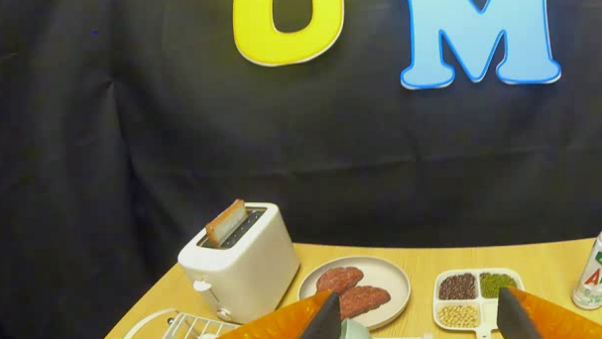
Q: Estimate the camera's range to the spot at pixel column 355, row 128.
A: 0.692 m
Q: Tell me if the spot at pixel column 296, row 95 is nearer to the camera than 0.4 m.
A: nope
